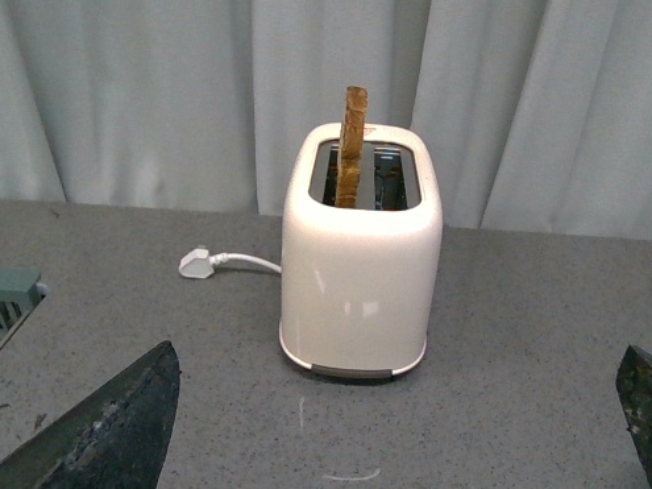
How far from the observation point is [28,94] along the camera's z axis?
67.5 centimetres

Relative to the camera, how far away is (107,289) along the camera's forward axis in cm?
58.2

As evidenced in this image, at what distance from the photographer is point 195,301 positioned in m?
0.568

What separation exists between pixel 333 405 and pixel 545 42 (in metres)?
0.450

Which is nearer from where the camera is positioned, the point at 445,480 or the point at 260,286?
the point at 445,480

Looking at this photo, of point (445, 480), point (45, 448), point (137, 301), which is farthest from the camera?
point (137, 301)

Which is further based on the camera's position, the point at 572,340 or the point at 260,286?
the point at 260,286

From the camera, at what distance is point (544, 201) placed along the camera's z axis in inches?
26.96

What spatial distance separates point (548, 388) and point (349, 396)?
0.605 ft

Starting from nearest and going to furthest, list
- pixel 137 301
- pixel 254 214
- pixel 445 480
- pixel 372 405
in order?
1. pixel 445 480
2. pixel 372 405
3. pixel 137 301
4. pixel 254 214

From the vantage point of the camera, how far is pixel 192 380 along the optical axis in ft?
1.534

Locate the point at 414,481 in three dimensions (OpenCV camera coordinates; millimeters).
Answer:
(67, 179, 386)

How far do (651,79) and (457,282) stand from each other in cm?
32.2

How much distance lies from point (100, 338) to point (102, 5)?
0.384 metres

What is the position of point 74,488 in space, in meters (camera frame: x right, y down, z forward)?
(-0.032, 0.031, 0.067)

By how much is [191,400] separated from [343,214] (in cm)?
20.8

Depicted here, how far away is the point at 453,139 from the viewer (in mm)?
658

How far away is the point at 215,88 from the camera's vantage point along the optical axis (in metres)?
0.658

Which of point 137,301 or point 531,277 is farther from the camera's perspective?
point 531,277

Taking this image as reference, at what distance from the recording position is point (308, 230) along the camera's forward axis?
399mm

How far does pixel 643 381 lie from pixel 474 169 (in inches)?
24.66

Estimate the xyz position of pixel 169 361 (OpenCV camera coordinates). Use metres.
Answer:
(-0.028, 0.021, 0.094)

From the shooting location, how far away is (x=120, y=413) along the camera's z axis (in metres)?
0.077
